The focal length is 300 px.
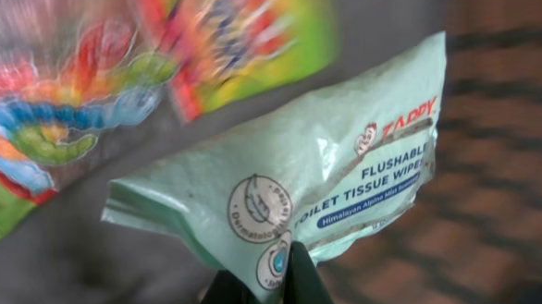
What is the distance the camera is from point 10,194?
4.23 inches

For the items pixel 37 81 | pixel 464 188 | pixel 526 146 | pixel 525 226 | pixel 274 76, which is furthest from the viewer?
pixel 525 226

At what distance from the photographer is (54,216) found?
130 mm

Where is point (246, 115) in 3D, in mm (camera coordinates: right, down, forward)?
(-12, -19, 152)

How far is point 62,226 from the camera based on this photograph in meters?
0.133

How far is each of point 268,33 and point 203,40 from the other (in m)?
0.030

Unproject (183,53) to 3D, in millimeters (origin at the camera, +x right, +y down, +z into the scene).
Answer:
(-35, -39, 118)

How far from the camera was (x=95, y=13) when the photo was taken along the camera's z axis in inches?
3.94

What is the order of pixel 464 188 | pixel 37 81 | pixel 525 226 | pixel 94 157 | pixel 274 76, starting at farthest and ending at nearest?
pixel 525 226 → pixel 464 188 → pixel 274 76 → pixel 94 157 → pixel 37 81

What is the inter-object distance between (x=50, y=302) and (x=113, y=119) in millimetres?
99

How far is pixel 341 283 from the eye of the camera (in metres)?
0.288

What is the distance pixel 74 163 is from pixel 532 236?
565mm

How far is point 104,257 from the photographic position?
0.479 feet

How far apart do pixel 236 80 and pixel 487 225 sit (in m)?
0.390

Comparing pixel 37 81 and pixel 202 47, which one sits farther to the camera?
pixel 202 47

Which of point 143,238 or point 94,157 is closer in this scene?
point 94,157

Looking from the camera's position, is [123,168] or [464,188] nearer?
[123,168]

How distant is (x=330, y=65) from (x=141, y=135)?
0.102 metres

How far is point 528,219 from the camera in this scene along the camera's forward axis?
0.411 meters

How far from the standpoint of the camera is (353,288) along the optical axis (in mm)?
298

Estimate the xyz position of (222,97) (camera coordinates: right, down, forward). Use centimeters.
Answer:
(-2.2, -2.5, 13.9)

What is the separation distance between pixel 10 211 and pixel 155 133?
0.059 meters

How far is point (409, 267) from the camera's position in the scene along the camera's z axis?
1.079 feet
